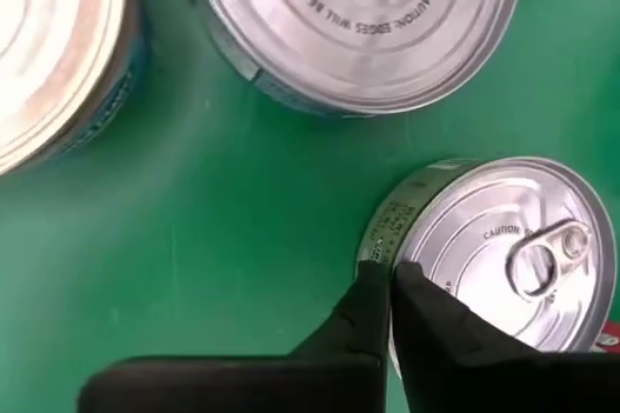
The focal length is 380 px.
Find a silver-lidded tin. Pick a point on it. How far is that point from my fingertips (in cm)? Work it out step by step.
Where the fingertips would meet: at (385, 282), depth: about 11.0 cm
Silver-lidded tin: at (500, 222), depth: about 10.8 cm
Forward = object depth - fingertip depth = 10.8 - 11.0 = -0.2 cm
Right of the fingertips: about 3.2 cm
Down from the fingertips: about -1.7 cm
Total distance = sqrt(forward^2 + right^2 + down^2) = sqrt((-0.2)^2 + 3.2^2 + (-1.7)^2) = 3.6 cm
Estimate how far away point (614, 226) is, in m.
0.156
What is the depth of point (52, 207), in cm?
9.6
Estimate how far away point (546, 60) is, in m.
0.128
